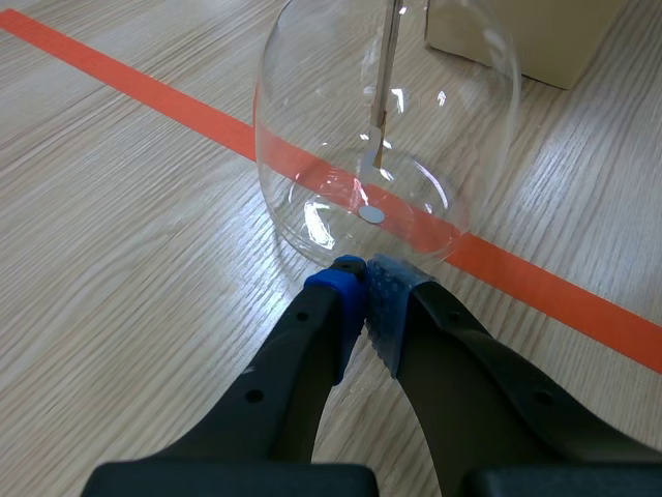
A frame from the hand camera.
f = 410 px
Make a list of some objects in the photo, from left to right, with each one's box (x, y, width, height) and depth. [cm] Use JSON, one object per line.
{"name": "red tape strip", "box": [0, 9, 662, 364], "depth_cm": 16.0}
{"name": "clear plastic cup", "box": [254, 0, 266, 265], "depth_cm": 19.5}
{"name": "cardboard box", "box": [425, 0, 201, 89], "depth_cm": 22.6}

